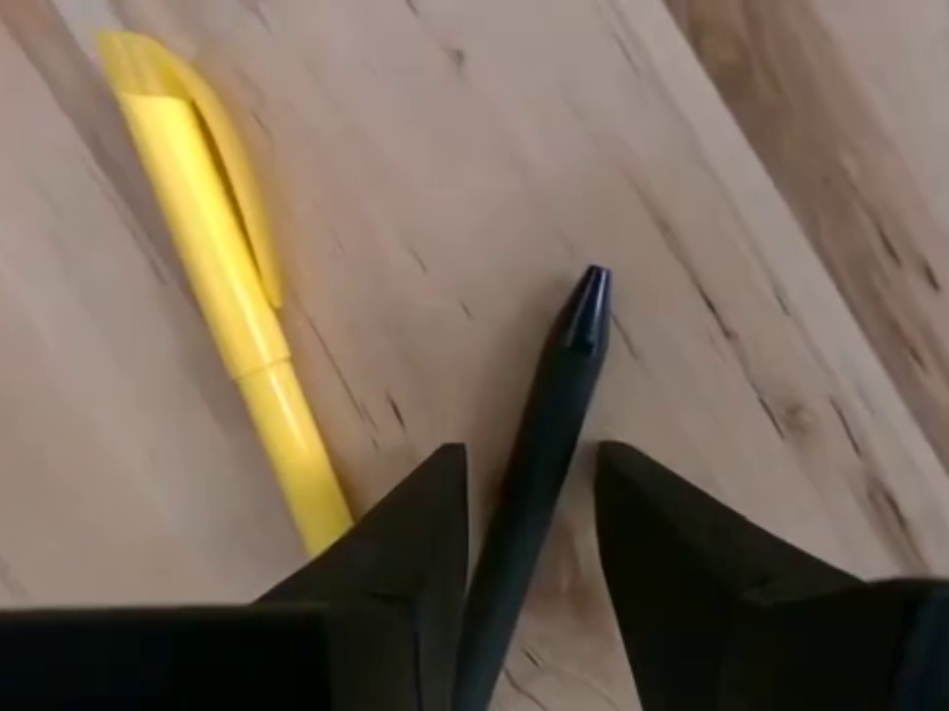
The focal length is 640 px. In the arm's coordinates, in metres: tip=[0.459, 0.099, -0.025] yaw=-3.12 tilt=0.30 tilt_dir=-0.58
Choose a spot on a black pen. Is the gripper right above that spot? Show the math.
Black pen: pixel (540, 445)
Spot straight below the gripper: (529, 465)
Gap right in the picture ≈ 0.005 m
Gap up in the picture ≈ 0.012 m
Picture right, in the arm's axes = (cos(yaw), sin(yaw)) = (cos(-3.12), sin(-3.12)) = (-1.000, -0.022)
Picture up, in the arm's axes = (-sin(yaw), cos(yaw)) = (0.022, -1.000)
Move = gap right * picture right + gap up * picture up = 0.005 * (-1.000, -0.022) + 0.012 * (0.022, -1.000) = (-0.005, -0.012) m
Goal = tip + move = (0.459, 0.099) + (-0.005, -0.012) = (0.454, 0.087) m
Length of the move = sqrt((-0.005)^2 + (-0.012)^2) = 0.013 m
Lined up (within 0.02 m)? 0.013 < 0.02, so yes
